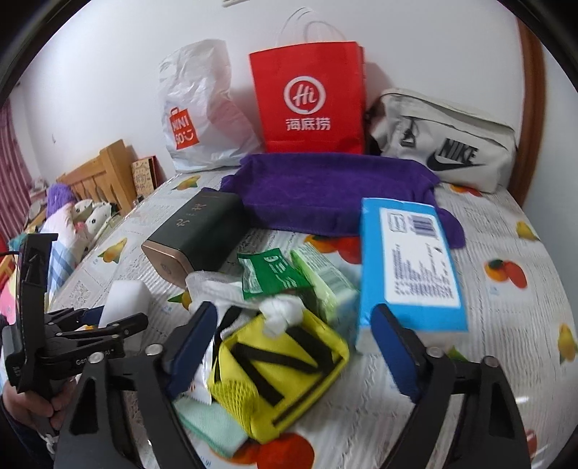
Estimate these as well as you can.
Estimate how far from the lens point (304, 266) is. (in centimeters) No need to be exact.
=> About 18 centimeters
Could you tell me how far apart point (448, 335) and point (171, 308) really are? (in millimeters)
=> About 270 millimeters
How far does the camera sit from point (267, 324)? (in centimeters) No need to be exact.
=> About 14 centimeters
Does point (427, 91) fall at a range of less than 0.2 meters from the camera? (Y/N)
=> N
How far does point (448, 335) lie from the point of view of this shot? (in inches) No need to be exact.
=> About 5 inches
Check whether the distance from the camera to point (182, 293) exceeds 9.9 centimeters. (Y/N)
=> Y
